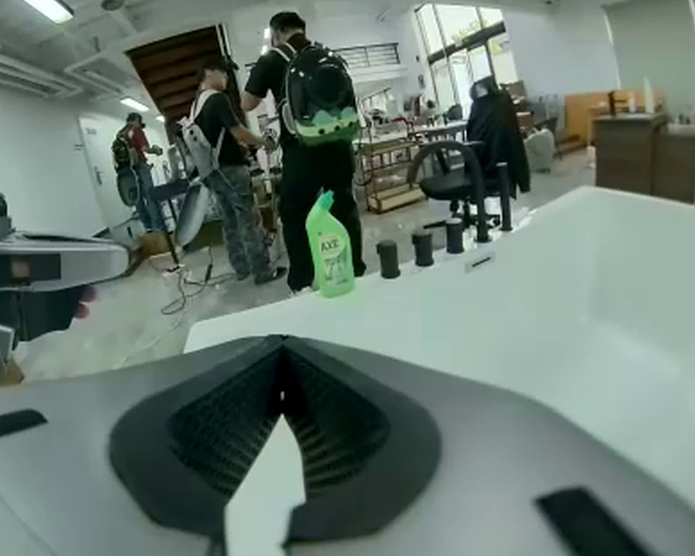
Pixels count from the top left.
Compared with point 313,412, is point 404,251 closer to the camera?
nope
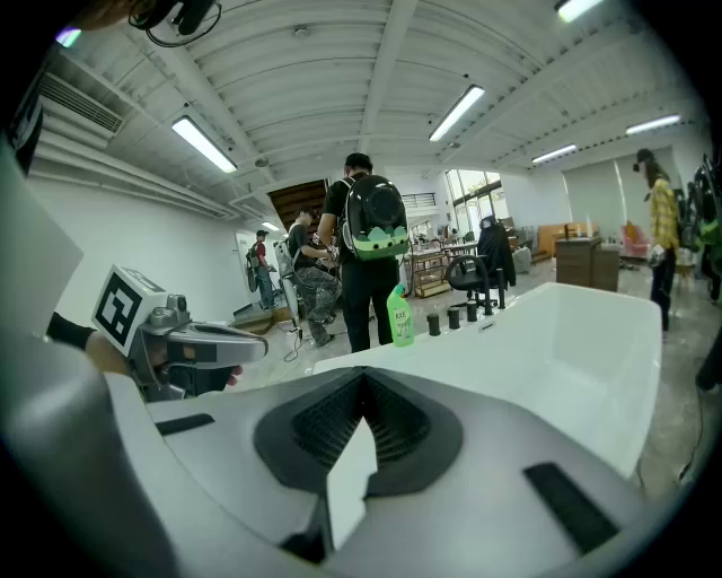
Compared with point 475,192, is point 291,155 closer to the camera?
yep
